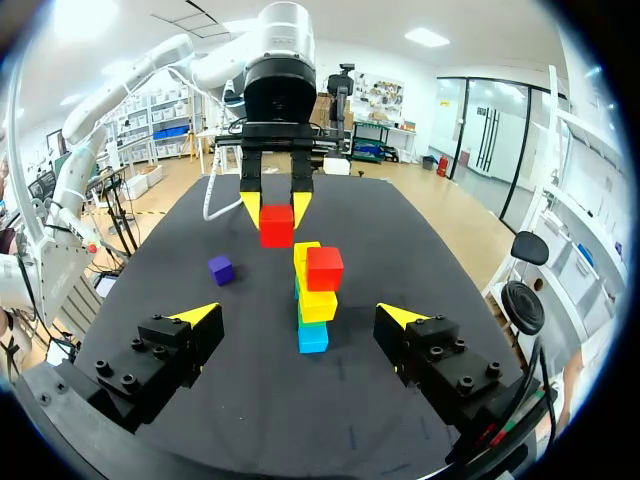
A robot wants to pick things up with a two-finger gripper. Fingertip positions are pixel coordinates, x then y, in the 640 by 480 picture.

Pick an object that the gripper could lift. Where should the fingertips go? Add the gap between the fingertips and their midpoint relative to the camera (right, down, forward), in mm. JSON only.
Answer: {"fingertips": [[288, 270], [350, 270]], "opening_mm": 64, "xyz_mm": [14, 39, 216]}

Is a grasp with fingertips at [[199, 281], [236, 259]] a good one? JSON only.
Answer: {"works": true}

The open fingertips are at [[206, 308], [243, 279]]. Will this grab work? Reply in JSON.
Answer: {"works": false, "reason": "misses"}

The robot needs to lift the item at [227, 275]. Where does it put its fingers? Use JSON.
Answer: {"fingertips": [[207, 281], [236, 266]]}

